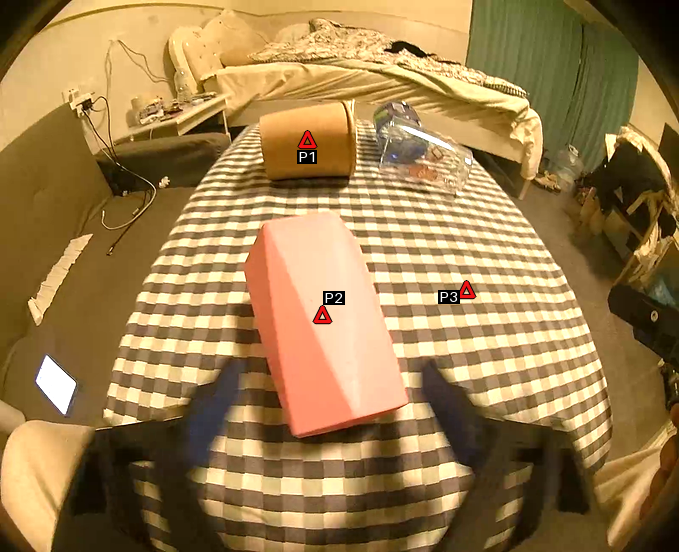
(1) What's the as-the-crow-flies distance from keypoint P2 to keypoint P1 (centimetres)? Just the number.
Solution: 18.0
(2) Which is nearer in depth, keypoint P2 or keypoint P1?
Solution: keypoint P2
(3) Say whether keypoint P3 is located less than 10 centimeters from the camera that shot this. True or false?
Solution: false
